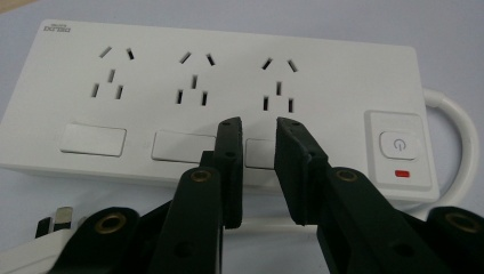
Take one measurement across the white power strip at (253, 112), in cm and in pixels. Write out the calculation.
Real size ≈ 21.0 cm
Edges: (13, 94), (427, 126)
Apparent size = √((427 − 13)² + (126 − 94)²) = 415 px
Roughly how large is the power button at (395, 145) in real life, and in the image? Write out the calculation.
Real size ≈ 1.8 cm
Edges: (380, 145), (417, 145)
Apparent size = 417 − 380 = 37 px
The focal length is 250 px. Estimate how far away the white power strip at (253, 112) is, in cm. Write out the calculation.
Depth = focal length × real size ÷ apparent size = 250 × 21.0 ÷ 415 = 12.7 cm
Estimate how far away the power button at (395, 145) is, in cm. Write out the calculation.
Depth = focal length × real size ÷ apparent size = 250 × 1.8 ÷ 37 = 12.2 cm
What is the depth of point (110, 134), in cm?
11.9
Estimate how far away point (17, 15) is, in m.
0.172
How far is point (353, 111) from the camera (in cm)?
12.4
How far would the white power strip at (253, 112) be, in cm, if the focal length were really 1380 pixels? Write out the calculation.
Depth = focal length × real size ÷ apparent size = 1380 × 21.0 ÷ 415 = 69.8 cm
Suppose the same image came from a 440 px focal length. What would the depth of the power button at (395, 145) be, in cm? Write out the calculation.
Depth = focal length × real size ÷ apparent size = 440 × 1.8 ÷ 37 = 21.4 cm
